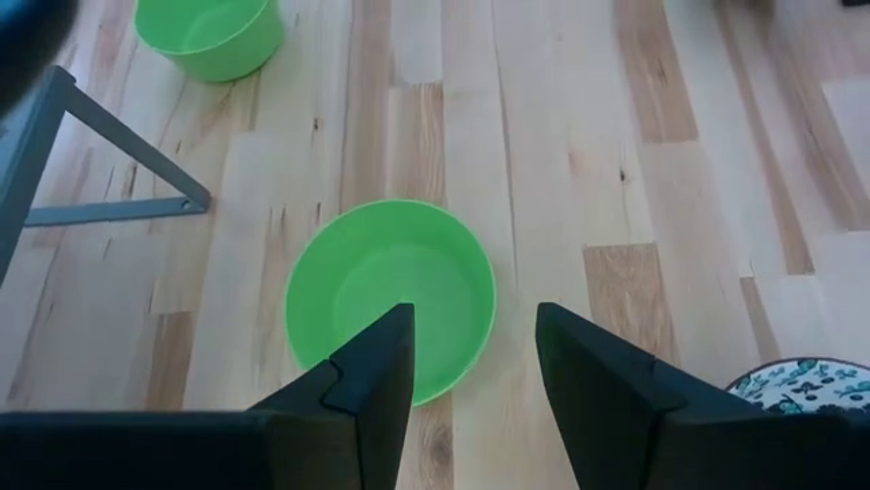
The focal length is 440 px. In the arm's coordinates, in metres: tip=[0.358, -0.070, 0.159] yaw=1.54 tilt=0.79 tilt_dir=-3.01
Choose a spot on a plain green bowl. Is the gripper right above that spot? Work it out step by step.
Plain green bowl: pixel (204, 26)
Going straight down, the gripper lands at: (504, 398)
Offset right in the picture ≈ -0.250 m
Offset up in the picture ≈ 0.327 m
Picture right, in the arm's axes = (cos(yaw), sin(yaw)) = (cos(1.54), sin(1.54)) = (0.031, 1.000)
Picture up, in the arm's axes = (-sin(yaw), cos(yaw)) = (-1.000, 0.031)
Move = offset right × picture right + offset up × picture up = -0.250 × (0.031, 1.000) + 0.327 × (-1.000, 0.031) = (-0.335, -0.240) m
Target = tip + move = (0.358, -0.070) + (-0.335, -0.240) = (0.023, -0.310) m
Distance to move = √((-0.335)² + (-0.240)²) = 0.412 m
Lined up (within 0.02 m)? 0.412 ≥ 0.02, so no
